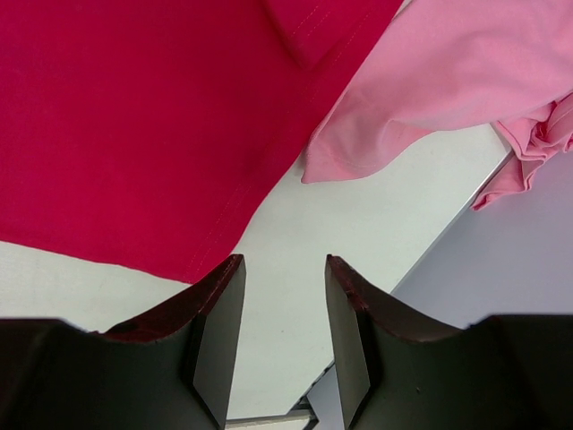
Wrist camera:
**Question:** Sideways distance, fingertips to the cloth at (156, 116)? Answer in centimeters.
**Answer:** left 7 centimeters

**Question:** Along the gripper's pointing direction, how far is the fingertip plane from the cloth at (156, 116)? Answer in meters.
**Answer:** 0.08 meters

